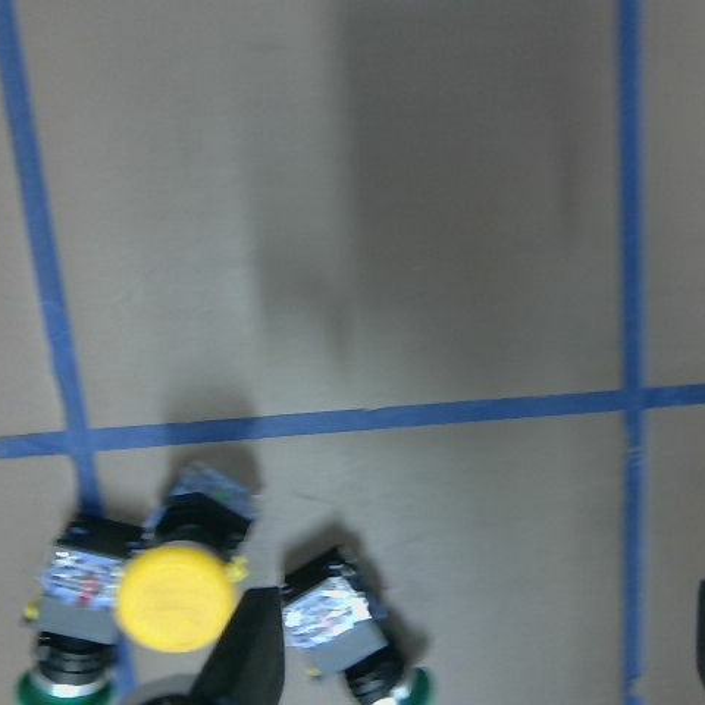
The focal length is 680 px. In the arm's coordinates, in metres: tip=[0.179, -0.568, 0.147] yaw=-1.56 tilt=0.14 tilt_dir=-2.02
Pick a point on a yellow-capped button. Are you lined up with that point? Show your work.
Yellow-capped button: at (174, 608)
Going straight down, the gripper lands at: (420, 428)
Offset right in the image ≈ -0.090 m
Offset up in the image ≈ -0.036 m
Image right, in the arm's axes = (cos(yaw), sin(yaw)) = (cos(-1.56), sin(-1.56)) = (0.011, -1.000)
Image up, in the arm's axes = (-sin(yaw), cos(yaw)) = (1.000, 0.011)
Move = offset right * image right + offset up * image up = -0.090 * (0.011, -1.000) + (-0.036) * (1.000, 0.011) = (-0.037, 0.090) m
Target = tip + move = (0.179, -0.568) + (-0.037, 0.090) = (0.142, -0.478) m
Distance to move = sqrt((-0.037)^2 + 0.090^2) = 0.097 m
Lined up (within 0.02 m)? 0.097 >= 0.02, so no
